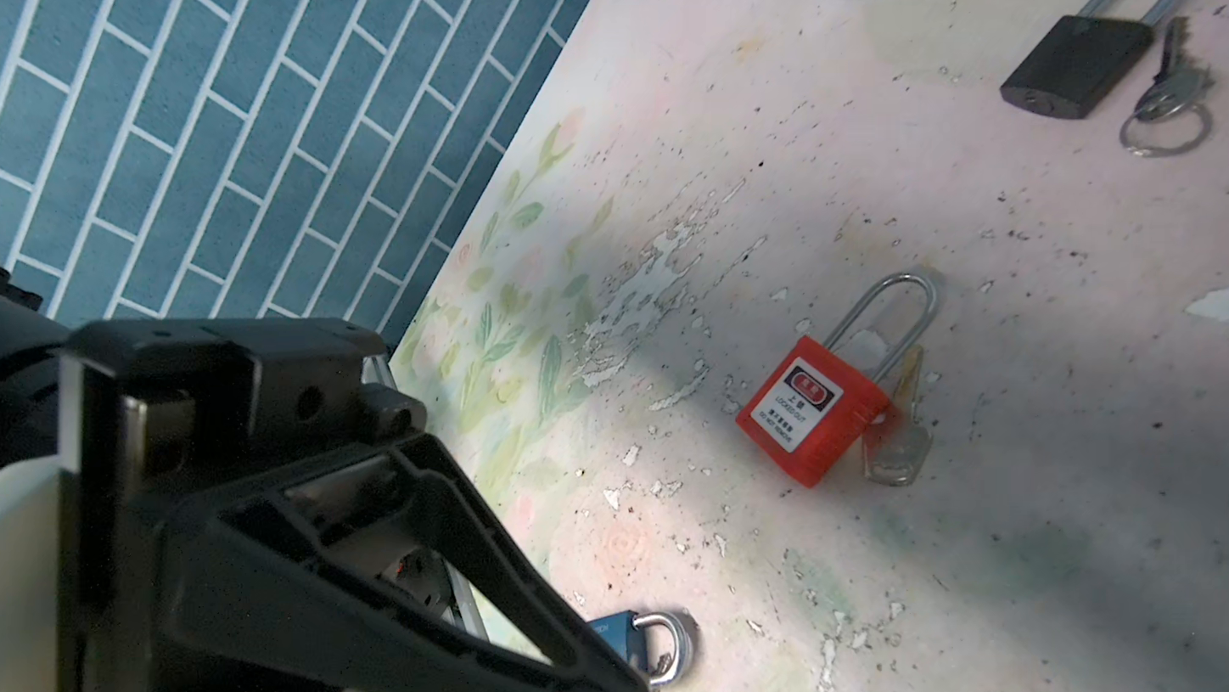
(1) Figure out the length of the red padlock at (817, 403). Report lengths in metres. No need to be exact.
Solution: 0.09 metres
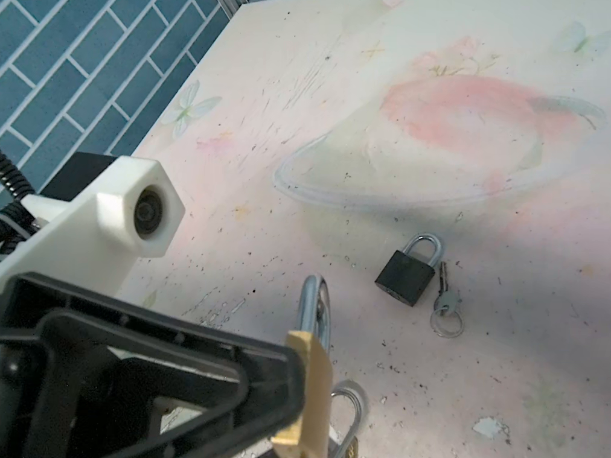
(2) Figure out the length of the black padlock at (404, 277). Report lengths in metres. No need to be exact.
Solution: 0.06 metres
